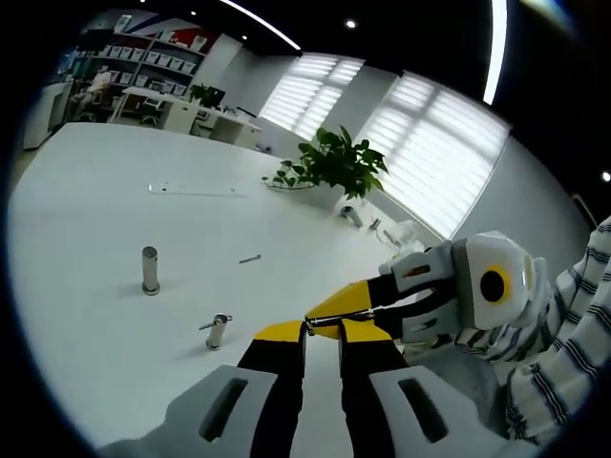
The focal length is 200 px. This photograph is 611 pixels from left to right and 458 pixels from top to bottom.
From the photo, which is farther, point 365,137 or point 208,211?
point 365,137

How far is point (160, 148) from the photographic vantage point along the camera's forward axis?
49.7cm

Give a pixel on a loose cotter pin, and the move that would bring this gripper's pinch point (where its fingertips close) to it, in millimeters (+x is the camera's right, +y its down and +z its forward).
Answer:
[251, 259], offset (-129, -9, 245)

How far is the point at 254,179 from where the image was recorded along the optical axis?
2.380 feet

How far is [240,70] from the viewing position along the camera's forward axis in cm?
361.1

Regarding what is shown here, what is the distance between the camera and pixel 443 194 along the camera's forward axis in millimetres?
2078

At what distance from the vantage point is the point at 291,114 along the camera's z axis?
3.227 m

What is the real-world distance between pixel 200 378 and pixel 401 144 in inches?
109.19

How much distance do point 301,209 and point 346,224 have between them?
0.793 feet

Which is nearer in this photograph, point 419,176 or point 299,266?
point 299,266

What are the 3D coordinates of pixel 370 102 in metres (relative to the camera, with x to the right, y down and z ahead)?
(0.751, -1.891, 2.438)

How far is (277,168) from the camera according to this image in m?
1.077

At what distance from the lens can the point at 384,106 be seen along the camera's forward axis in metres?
2.356

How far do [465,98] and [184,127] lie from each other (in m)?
3.820

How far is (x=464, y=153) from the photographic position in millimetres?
1888

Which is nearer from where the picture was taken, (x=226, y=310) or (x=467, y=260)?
(x=467, y=260)

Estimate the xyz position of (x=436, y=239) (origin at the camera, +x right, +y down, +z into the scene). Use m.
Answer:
(1.371, 0.085, 2.081)

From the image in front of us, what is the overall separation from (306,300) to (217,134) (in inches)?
152.81
